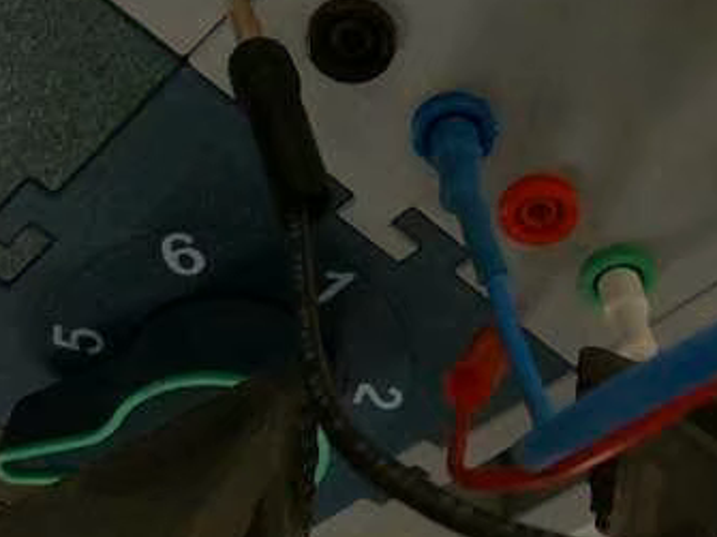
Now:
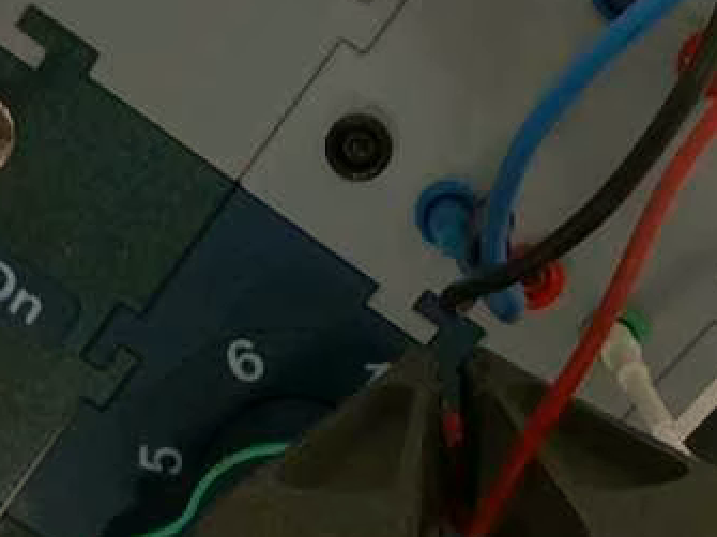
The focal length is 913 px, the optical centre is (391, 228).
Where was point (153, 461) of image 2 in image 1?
[68, 340]
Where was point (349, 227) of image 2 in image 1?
[325, 132]
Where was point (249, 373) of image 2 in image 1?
[187, 267]
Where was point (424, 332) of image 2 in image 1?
[400, 249]
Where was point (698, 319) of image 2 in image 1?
out of view
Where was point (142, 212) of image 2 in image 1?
[54, 80]
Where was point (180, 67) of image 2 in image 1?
out of view
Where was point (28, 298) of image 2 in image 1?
out of view
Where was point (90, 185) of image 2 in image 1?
out of view
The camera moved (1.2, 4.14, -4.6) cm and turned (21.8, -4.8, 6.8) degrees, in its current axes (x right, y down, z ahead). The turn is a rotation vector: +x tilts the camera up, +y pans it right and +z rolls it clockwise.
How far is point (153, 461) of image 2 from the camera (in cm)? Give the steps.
In image 1: (68, 340)
Lens distortion: small
Corrected for the turn = (68, 340) rotated by (-21.8, 4.8, -6.8) degrees = (154, 760)
Disparity in y = 760 - 461 = 299 px
Pixels from centre = 760 - 228 = 532 px
Depth = (focal length * move down - pixels from centre * move ahead) / disparity = (913 * 4.14 - 532 * (-4.6)) / 299 = (3779.82 - (-2447.2)) / 299 = 6227.02 / 299 = 20.8 cm
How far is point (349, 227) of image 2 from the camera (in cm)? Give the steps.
In image 1: (325, 132)
Lens distortion: small
Corrected for the turn = (325, 132) rotated by (-21.8, 4.8, -6.8) degrees = (411, 490)
Disparity in y = 490 - 227 = 263 px
Pixels from centre = 490 - 228 = 262 px
Depth = (focal length * move down - pixels from centre * move ahead) / disparity = (913 * 4.14 - 262 * (-4.6)) / 263 = (3779.82 - (-1205.2)) / 263 = 4985.02 / 263 = 19.0 cm
